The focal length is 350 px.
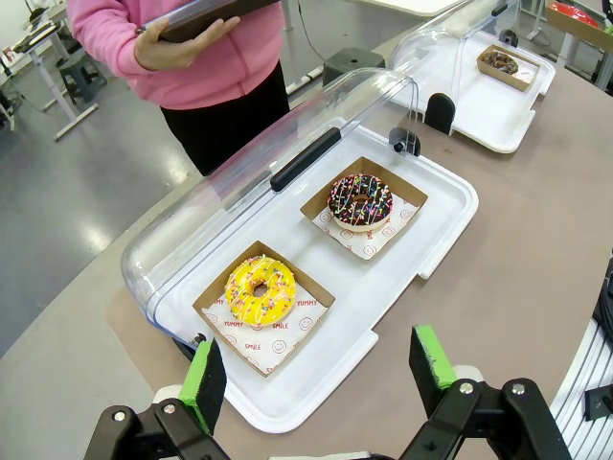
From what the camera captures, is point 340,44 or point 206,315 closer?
point 206,315

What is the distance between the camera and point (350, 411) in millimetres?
378

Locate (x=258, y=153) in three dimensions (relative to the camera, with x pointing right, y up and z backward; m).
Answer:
(-0.050, 0.085, -0.356)

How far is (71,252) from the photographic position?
5.526 feet

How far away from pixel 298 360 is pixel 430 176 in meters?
0.344

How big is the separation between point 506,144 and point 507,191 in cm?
9.4

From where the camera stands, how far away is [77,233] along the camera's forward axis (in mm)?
1760

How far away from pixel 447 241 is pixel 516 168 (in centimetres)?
23.8

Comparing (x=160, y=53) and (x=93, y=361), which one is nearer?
(x=160, y=53)

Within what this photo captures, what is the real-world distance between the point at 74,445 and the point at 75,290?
79.2 cm

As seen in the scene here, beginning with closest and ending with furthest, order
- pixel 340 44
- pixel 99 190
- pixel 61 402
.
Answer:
pixel 61 402
pixel 99 190
pixel 340 44

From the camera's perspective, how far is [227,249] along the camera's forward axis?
503 mm

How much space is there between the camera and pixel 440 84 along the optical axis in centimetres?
53.7

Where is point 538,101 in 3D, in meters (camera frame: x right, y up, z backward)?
(0.534, 0.307, -0.629)

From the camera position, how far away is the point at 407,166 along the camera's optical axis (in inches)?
21.56

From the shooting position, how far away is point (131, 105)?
2.396m

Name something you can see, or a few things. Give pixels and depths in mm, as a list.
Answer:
- yellow donut (259, 290): 446 mm

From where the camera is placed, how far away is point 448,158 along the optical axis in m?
0.561
